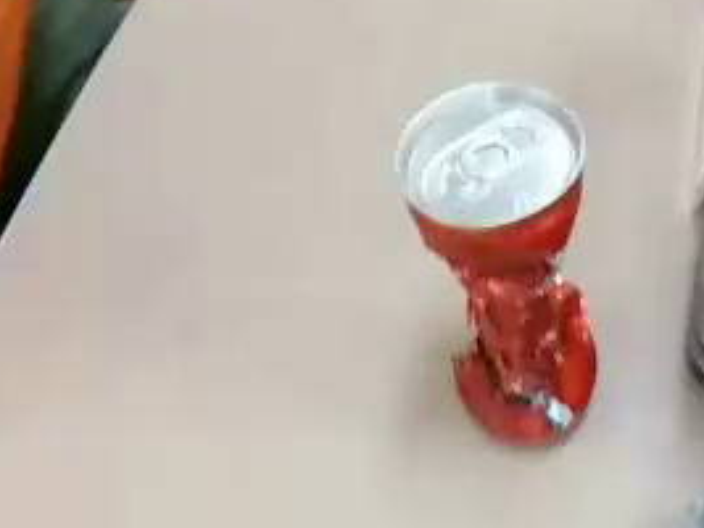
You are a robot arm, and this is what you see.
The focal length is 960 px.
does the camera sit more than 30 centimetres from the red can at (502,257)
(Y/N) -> N
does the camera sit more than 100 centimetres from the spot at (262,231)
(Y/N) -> N
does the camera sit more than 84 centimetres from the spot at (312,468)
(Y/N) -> N
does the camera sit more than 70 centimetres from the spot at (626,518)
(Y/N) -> N
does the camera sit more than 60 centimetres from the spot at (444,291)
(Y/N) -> N
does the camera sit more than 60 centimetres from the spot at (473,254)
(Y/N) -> N
